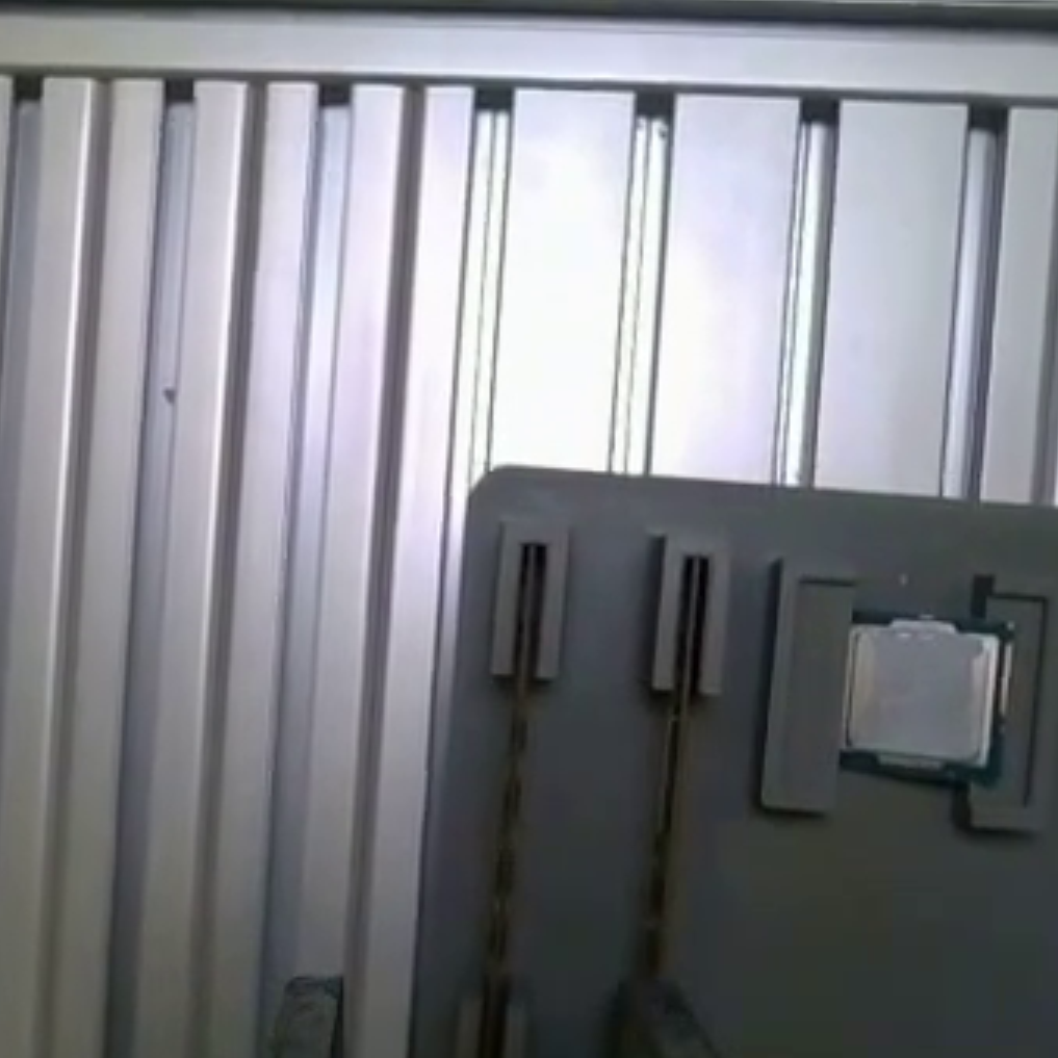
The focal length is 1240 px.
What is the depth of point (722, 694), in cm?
29.2
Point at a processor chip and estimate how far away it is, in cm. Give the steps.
Pixel: (925, 681)
Opposite edges: (917, 772), (932, 619)
Apparent size = sqrt((932 - 917)**2 + (772 - 619)**2) = 154 px
Real size ~ 3.5 cm
Distance = focal length * real size / apparent size = 1240 * 3.5 / 154 = 28.2 cm
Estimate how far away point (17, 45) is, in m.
0.314
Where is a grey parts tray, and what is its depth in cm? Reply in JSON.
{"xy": [915, 940], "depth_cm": 28.9}
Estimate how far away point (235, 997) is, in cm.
31.2
